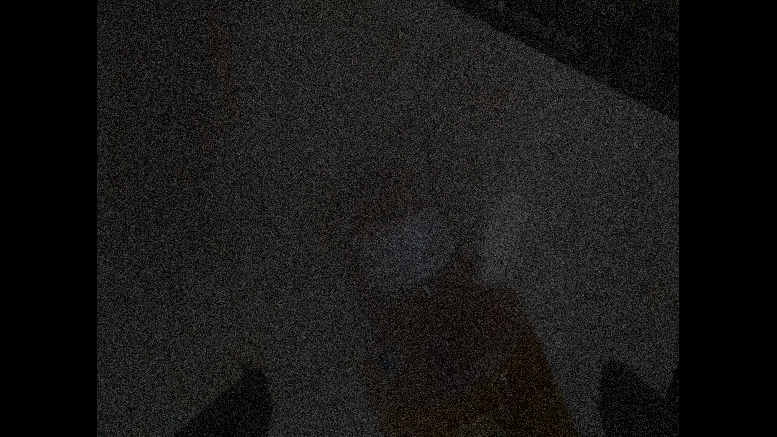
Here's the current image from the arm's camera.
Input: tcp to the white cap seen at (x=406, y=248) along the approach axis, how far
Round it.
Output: Still 2 cm.
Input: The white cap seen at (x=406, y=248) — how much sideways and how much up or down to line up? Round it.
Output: Shift it 1 cm left and 3 cm up.
